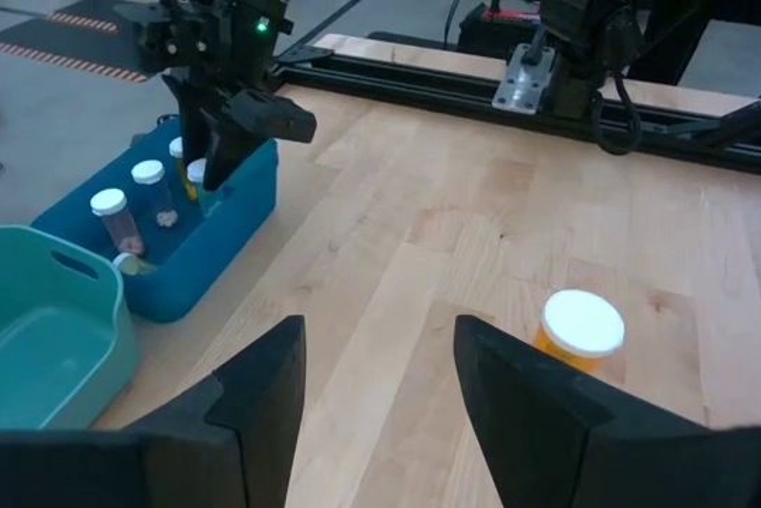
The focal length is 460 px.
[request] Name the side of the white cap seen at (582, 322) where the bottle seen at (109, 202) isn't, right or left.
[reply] right
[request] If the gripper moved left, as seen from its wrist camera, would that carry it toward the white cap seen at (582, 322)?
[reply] no
